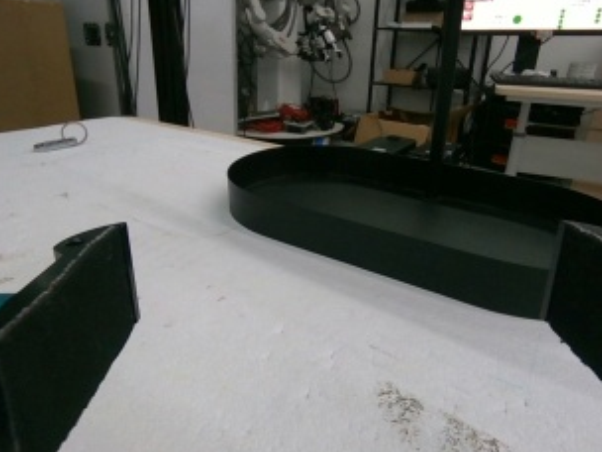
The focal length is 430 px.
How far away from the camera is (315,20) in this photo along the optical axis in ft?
9.46

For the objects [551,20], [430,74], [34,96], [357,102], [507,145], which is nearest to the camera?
[551,20]

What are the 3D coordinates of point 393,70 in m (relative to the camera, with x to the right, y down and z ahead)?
(0.657, -1.115, 3.080)

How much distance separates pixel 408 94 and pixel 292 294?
3.29 m

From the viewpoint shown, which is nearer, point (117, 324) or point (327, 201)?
point (117, 324)

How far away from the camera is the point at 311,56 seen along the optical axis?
2.86 meters

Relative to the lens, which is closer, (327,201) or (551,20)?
(327,201)

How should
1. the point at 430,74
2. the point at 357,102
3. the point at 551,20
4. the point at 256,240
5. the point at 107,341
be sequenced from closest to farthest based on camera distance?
1. the point at 107,341
2. the point at 256,240
3. the point at 551,20
4. the point at 430,74
5. the point at 357,102

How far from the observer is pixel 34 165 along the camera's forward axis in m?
0.45

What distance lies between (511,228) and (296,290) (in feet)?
0.60

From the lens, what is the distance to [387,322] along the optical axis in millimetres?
220

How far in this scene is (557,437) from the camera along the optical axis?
16.0cm

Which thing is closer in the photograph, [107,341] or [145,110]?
[107,341]

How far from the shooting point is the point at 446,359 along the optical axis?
19.5cm

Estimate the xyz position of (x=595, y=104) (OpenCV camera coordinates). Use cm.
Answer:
(80.6, -33.5, 118.4)

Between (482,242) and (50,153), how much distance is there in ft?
1.55

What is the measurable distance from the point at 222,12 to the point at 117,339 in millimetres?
2736

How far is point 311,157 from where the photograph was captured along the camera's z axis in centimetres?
41.8

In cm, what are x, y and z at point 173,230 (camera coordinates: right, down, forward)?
(-9.3, 0.4, 31.1)

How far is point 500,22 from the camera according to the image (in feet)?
4.93

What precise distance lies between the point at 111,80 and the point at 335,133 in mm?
1579

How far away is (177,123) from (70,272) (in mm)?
1518

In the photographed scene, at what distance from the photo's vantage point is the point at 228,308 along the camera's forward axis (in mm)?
227
